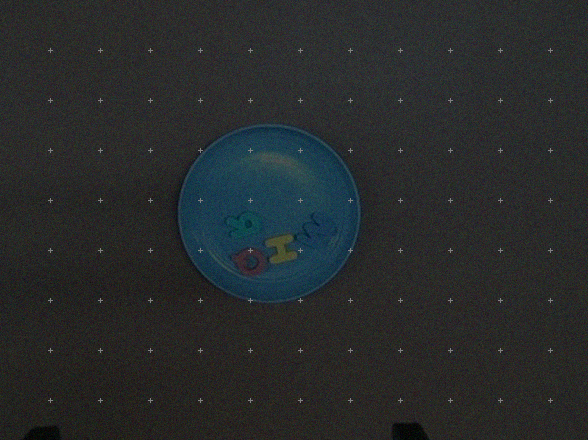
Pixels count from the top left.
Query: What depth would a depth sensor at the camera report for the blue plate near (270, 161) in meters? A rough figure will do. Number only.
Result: 0.61
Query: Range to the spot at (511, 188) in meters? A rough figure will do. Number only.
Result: 0.64
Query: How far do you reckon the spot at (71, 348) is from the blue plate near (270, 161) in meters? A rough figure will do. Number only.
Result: 0.33
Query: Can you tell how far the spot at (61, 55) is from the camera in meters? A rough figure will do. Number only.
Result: 0.59
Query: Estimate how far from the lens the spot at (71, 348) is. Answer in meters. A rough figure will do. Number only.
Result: 0.65
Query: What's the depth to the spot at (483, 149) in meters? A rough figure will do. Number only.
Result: 0.63
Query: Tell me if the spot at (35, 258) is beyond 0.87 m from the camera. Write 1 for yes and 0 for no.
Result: 0
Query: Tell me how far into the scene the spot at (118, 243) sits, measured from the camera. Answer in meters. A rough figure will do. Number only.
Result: 0.63
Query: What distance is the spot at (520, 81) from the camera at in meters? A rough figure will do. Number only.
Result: 0.62
